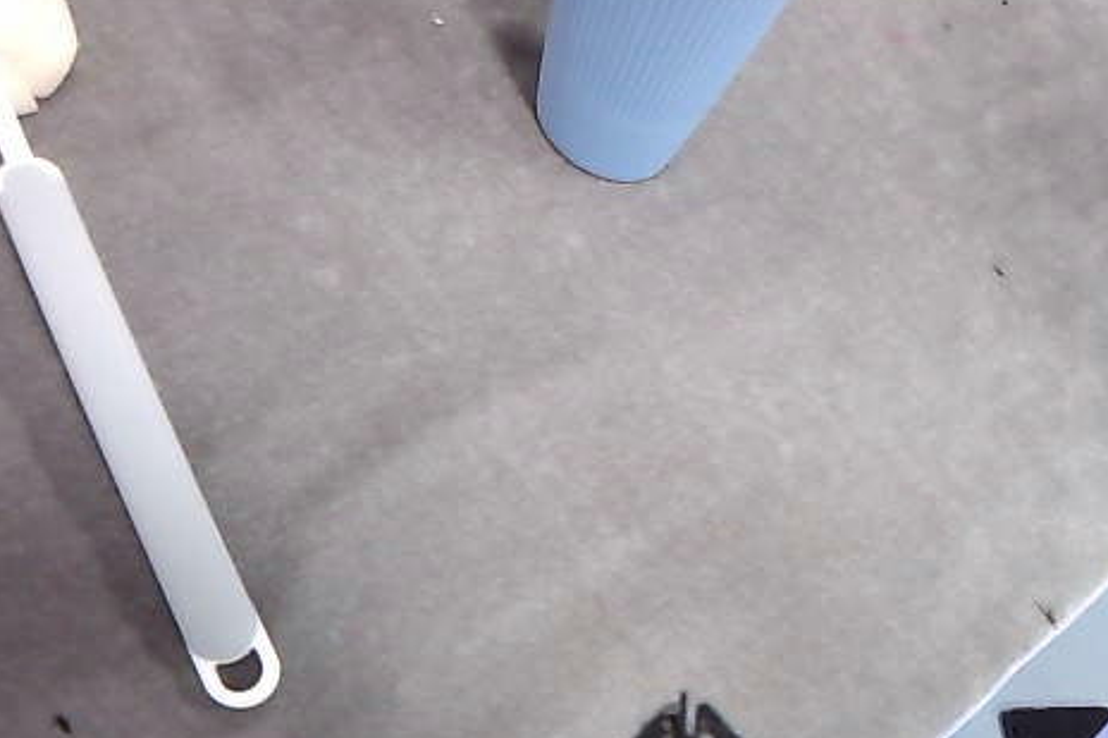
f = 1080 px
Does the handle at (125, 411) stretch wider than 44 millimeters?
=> no
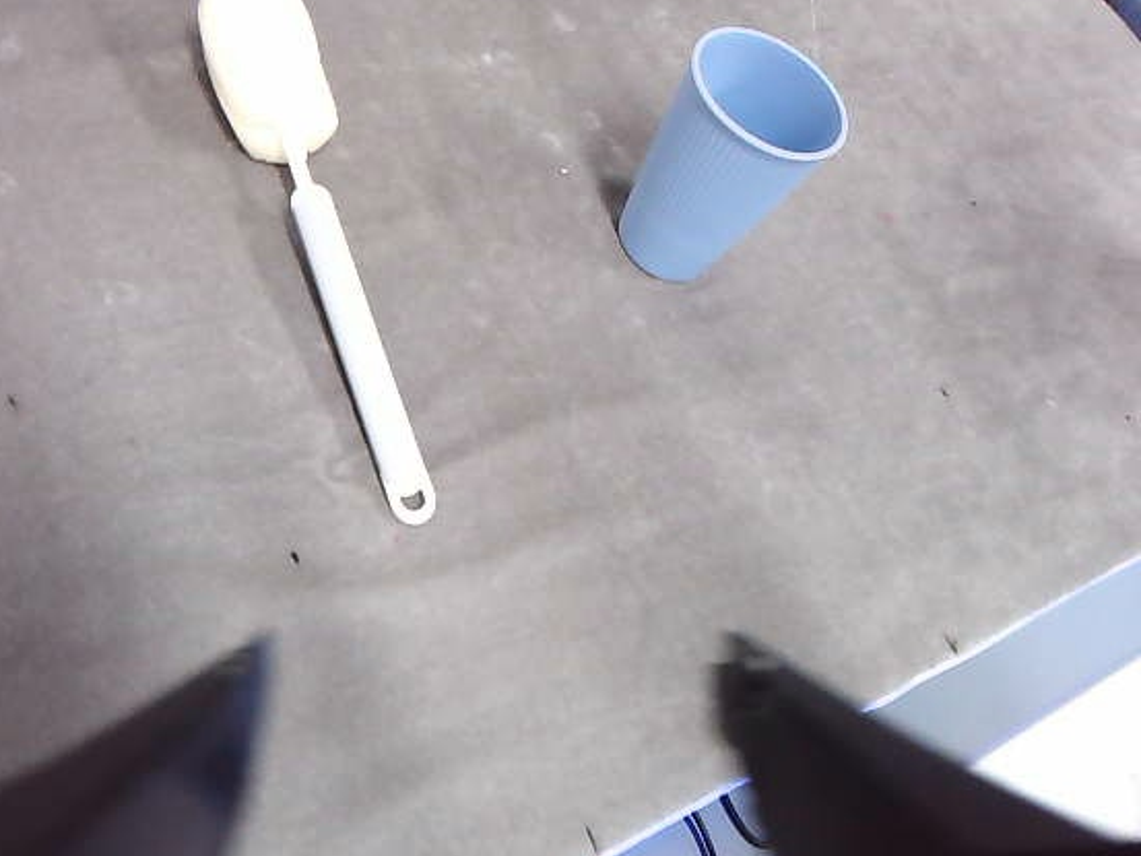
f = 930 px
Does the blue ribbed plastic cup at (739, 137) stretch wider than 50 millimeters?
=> yes
